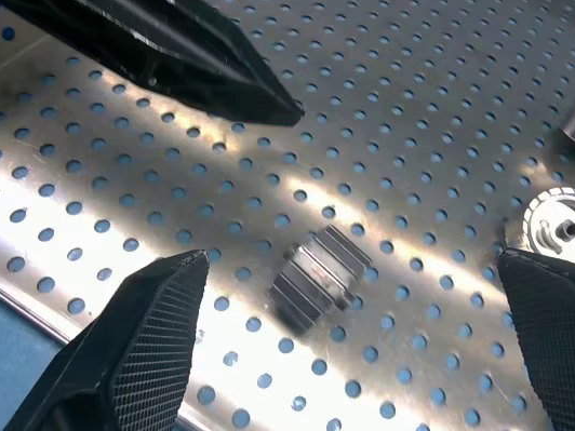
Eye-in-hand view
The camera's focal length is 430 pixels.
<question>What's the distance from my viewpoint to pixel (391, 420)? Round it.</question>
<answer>19 cm.</answer>
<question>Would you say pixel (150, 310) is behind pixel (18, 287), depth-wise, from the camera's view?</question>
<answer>No.</answer>
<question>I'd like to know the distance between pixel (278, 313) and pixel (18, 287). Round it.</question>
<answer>12 cm.</answer>
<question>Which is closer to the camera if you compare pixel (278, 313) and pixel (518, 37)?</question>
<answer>Pixel (278, 313).</answer>
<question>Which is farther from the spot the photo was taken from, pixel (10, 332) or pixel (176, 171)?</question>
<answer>Pixel (176, 171).</answer>
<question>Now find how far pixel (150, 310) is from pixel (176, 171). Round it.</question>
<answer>17 cm.</answer>
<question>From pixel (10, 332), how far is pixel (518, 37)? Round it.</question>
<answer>39 cm.</answer>
